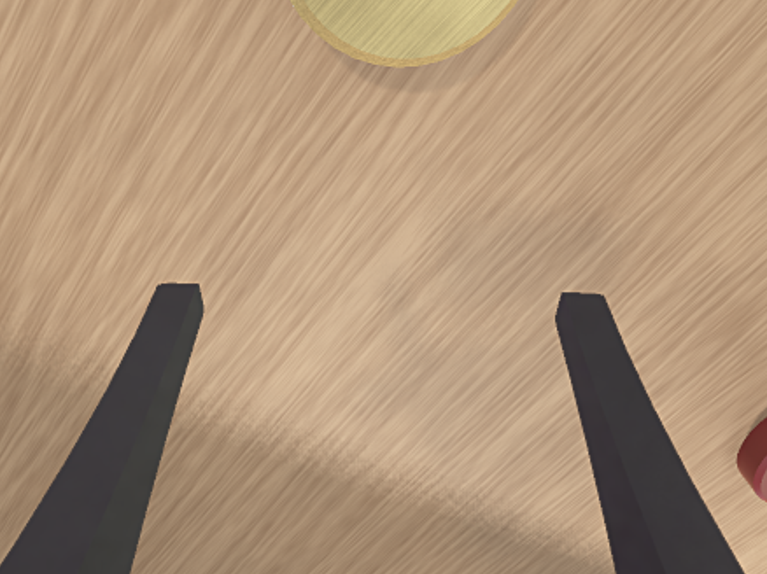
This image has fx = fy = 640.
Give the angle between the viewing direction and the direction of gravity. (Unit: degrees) 38 deg.
